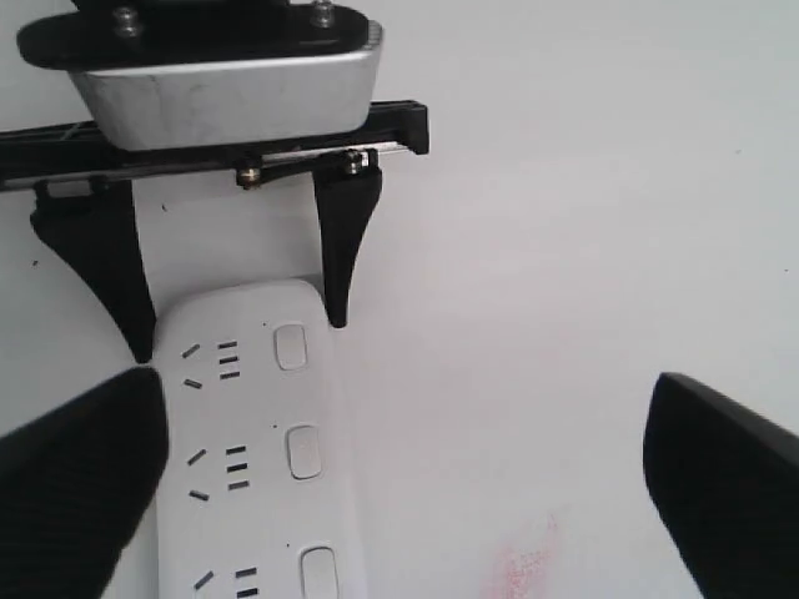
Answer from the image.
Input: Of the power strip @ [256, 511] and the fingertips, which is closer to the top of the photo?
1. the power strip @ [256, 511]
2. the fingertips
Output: 2
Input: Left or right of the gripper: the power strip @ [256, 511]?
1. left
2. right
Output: 1
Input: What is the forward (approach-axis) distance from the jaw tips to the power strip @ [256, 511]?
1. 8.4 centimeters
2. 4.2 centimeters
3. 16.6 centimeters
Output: 1
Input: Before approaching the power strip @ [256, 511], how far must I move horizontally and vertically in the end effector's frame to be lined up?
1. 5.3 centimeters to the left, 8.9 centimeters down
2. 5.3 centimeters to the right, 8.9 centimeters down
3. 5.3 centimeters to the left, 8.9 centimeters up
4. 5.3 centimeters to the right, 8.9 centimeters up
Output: 1
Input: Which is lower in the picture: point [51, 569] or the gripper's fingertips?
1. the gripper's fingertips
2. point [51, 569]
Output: 2
